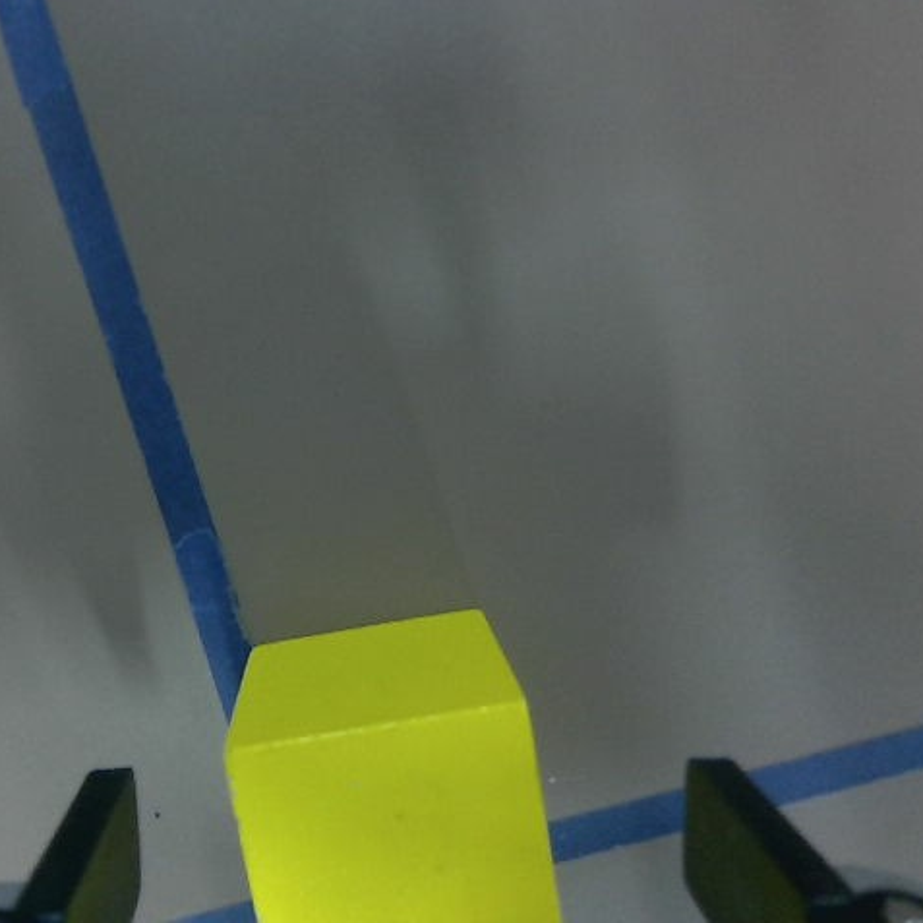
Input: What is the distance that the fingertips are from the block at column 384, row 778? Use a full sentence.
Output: The block at column 384, row 778 lies roughly 0.7 in from the fingertips.
